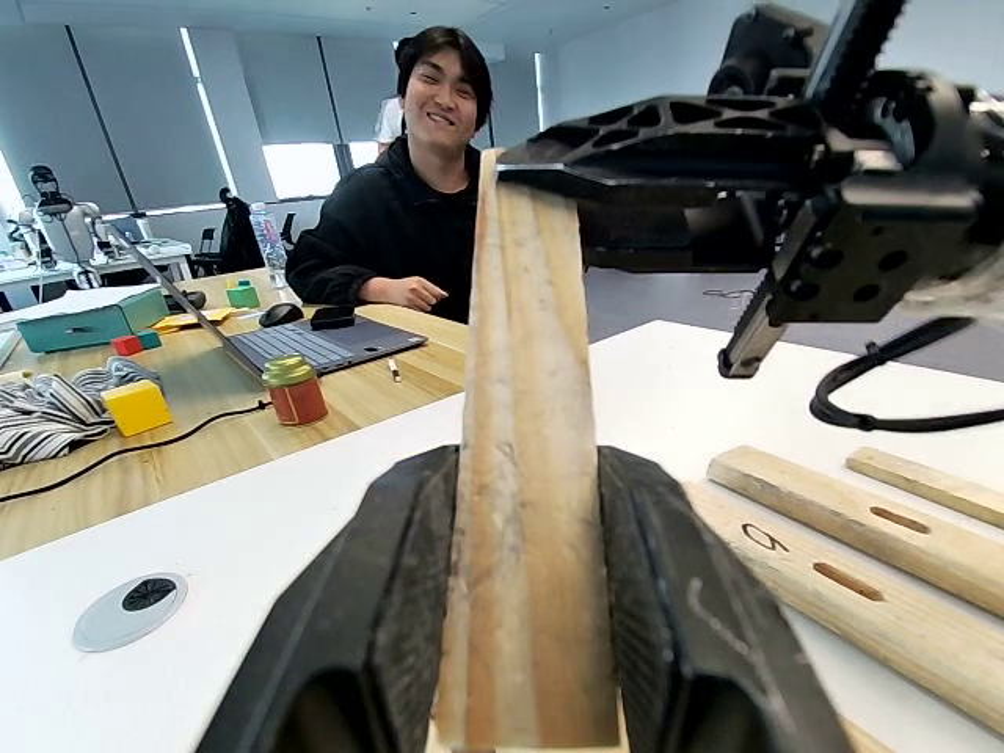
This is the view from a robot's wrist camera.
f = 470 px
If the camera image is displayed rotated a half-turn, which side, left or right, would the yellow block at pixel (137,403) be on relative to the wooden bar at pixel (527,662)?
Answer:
Right.
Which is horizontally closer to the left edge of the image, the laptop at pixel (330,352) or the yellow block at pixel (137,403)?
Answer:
The yellow block.
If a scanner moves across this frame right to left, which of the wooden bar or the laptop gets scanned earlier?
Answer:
The wooden bar.
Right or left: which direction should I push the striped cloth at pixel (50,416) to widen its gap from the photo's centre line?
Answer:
Left.
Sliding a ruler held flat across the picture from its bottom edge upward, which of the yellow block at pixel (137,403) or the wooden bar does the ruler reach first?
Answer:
The wooden bar.
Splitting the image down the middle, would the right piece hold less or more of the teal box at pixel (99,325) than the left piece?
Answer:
Less.
